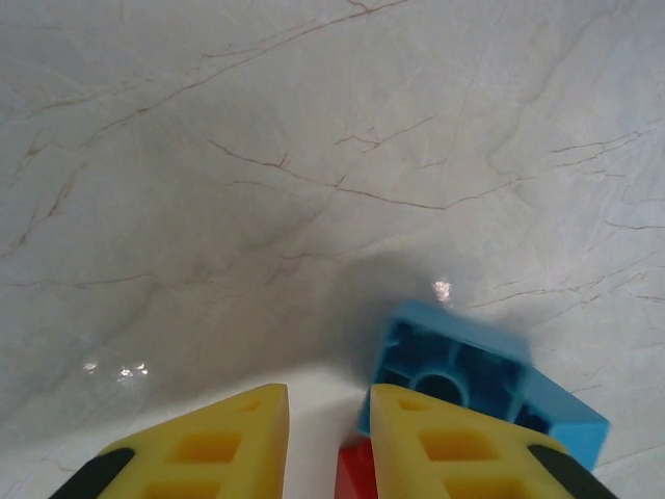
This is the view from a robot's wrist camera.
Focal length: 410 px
relative depth the spot at pixel (608, 353) wrt the spot at pixel (75, 28) (cm) = 6.3
depth at the light blue lego at (473, 374) (cm) = 10.8
range to the counter at (208, 156) (cm) = 8.9
the spot at pixel (85, 418) distance to camera (cm) = 9.7
the spot at pixel (182, 168) depth (cm) = 8.8
closer: the spot at pixel (446, 455) or the spot at pixel (19, 396) = spot at pixel (446, 455)
